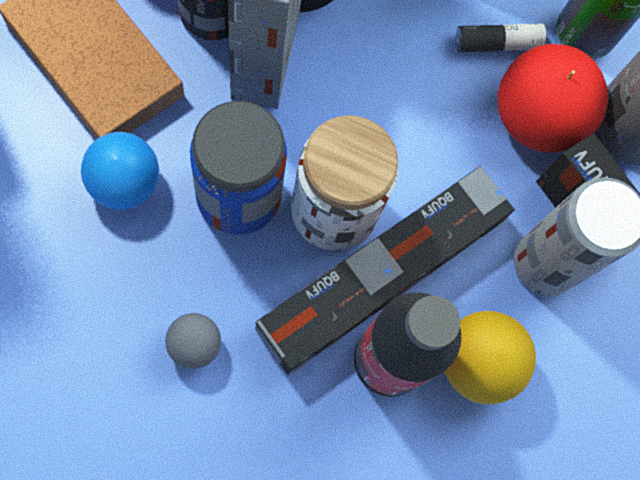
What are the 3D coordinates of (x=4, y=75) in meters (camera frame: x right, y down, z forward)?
(-0.246, -0.128, 0.738)

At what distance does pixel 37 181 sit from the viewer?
2.357 ft

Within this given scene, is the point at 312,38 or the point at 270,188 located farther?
the point at 312,38

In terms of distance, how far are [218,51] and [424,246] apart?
231 millimetres

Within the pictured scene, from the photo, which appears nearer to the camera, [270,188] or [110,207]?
[270,188]

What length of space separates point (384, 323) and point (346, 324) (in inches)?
3.58

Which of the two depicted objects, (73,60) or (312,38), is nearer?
(73,60)

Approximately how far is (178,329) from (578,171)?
1.011 ft

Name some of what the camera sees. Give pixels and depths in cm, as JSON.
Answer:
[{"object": "bottle", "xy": [408, 344], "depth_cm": 56.4}, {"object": "ball", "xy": [193, 340], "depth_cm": 65.8}]

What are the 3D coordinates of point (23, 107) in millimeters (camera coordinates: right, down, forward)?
(-230, -103, 732)

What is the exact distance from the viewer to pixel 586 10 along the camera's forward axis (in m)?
0.72

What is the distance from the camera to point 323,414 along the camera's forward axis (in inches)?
27.21

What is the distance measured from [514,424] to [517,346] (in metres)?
0.08

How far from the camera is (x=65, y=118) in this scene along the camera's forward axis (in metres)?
0.73

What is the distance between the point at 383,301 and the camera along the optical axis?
2.229 ft

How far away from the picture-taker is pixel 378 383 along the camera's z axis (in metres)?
0.66

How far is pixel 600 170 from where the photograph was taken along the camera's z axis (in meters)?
0.69

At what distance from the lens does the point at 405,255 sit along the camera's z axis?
0.69m
